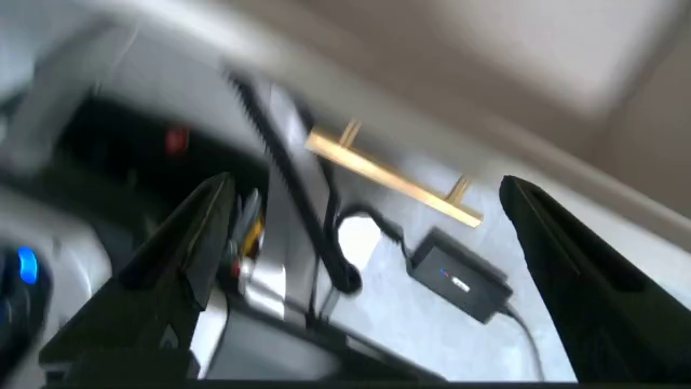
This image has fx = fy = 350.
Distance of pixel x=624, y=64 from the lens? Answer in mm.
301
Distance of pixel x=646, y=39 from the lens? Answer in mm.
297
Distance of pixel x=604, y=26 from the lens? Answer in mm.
294
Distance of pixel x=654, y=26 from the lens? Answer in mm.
294
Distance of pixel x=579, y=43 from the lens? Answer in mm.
296
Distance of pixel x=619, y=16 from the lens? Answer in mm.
294
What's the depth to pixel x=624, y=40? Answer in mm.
299
